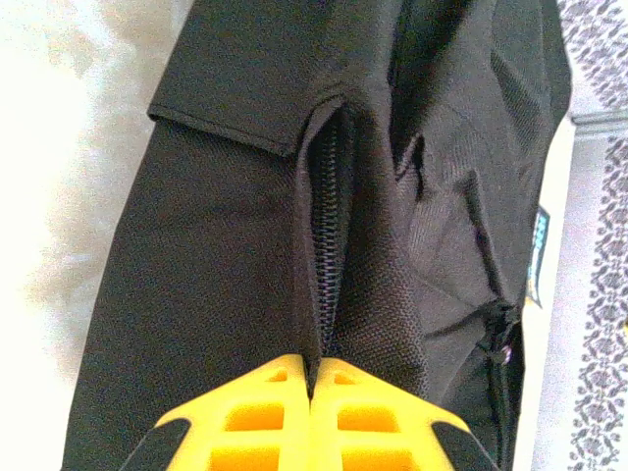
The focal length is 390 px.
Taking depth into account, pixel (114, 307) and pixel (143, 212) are 0.037 metres apart.
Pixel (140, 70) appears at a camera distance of 0.213 metres.
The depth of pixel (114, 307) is 0.139 metres.
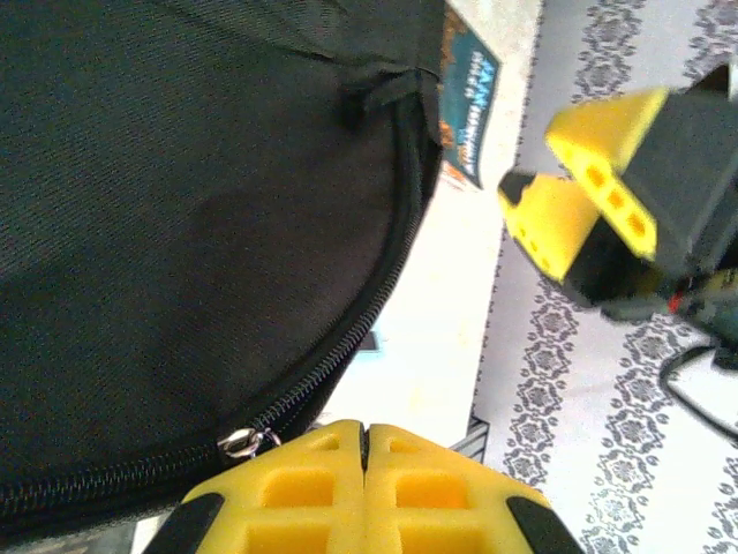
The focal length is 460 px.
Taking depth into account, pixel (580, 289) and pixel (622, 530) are 0.573 metres apart.
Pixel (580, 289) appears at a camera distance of 0.240 metres.
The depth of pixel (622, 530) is 0.626 metres.
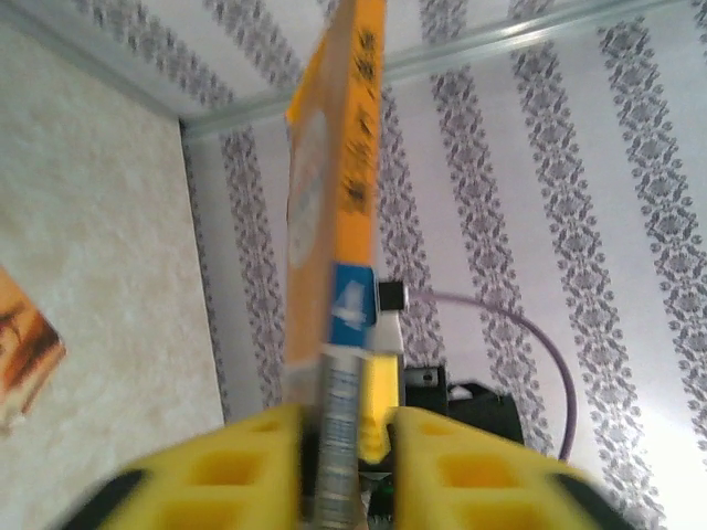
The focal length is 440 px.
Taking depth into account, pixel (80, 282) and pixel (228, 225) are 0.351 metres apart.
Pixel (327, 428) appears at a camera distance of 0.081 metres.
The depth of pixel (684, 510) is 0.641 metres.
